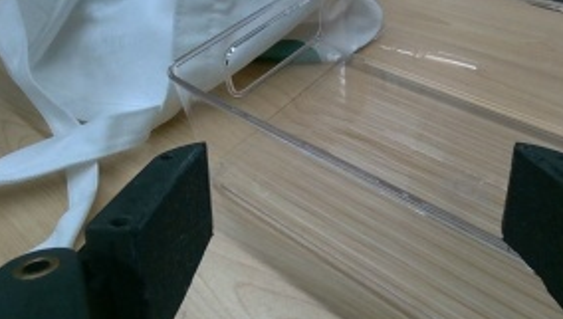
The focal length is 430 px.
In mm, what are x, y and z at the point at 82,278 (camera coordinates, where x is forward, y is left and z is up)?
(65, 28, -17)

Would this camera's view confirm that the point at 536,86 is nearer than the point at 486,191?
No

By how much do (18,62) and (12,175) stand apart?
0.081 meters

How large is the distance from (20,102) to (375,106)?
26.3cm

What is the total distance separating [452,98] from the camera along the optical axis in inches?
11.14

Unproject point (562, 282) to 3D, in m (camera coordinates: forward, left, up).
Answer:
(0.080, -0.055, -0.024)

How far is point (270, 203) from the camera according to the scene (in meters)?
0.241

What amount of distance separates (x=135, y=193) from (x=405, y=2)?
14.41 inches

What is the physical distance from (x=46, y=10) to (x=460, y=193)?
320 mm

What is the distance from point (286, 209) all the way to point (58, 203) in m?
0.133

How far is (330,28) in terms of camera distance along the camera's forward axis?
1.034 ft

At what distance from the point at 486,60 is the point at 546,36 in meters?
0.063

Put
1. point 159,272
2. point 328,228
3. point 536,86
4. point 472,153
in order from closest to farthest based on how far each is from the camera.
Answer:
point 159,272, point 328,228, point 472,153, point 536,86

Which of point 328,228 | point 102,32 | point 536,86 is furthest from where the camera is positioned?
point 102,32

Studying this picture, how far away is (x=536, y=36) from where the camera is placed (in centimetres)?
32.3

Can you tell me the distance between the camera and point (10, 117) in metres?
0.324

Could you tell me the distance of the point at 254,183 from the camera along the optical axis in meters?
0.252

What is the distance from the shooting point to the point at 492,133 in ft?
0.841

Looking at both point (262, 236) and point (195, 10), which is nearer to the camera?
point (262, 236)

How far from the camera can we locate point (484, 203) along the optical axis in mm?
223

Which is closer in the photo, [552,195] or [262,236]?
[552,195]

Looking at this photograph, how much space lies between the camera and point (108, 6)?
345 millimetres

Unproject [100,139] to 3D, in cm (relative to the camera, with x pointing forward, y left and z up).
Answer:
(25.9, 10.4, 1.2)
